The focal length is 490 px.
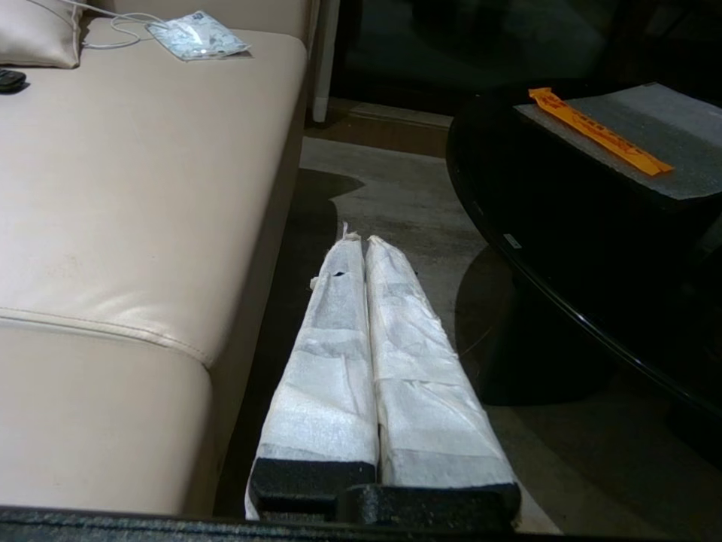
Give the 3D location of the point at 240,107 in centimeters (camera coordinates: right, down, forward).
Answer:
(-17.4, -23.4, 68.6)

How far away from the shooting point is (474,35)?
5.539 ft

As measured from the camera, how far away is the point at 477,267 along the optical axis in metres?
1.218

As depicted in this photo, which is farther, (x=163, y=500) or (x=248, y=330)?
(x=248, y=330)

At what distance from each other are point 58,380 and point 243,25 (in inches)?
31.84

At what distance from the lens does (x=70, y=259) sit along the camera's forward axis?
424 mm

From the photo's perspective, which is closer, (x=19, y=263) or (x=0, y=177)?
(x=19, y=263)

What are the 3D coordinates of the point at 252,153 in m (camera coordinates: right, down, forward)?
(-0.140, -0.149, 0.612)

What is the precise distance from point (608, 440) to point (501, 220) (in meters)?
0.557

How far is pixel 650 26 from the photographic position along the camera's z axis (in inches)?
65.52

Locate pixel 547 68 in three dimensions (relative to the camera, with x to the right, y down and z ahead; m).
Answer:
(0.638, -0.698, 1.755)

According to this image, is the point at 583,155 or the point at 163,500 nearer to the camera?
the point at 163,500

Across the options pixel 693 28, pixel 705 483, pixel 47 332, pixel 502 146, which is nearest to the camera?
pixel 47 332

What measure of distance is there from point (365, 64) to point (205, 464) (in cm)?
165.5

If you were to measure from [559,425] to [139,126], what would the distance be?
85.6 cm

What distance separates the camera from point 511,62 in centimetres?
174.6

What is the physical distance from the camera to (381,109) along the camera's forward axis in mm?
1833

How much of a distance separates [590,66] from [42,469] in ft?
6.322

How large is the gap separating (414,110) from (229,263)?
1.553 metres

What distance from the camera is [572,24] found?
65.44 inches

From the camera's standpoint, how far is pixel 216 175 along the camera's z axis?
1.835 ft

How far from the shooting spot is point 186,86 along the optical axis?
703 millimetres

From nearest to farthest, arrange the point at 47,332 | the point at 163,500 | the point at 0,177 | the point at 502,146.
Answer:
the point at 163,500, the point at 47,332, the point at 0,177, the point at 502,146
